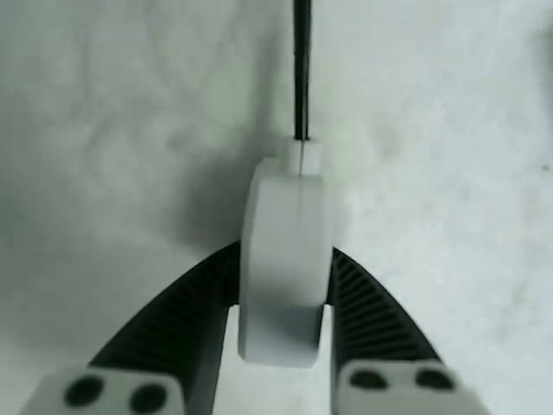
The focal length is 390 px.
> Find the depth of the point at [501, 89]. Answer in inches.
around 4.2 inches
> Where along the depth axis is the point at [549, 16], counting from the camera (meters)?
around 0.098 meters
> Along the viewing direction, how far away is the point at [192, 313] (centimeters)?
around 9.8 centimeters
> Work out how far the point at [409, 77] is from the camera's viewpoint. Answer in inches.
around 4.1 inches
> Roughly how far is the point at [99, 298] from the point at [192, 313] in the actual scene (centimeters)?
around 5.8 centimeters
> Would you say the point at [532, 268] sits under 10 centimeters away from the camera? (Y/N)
N
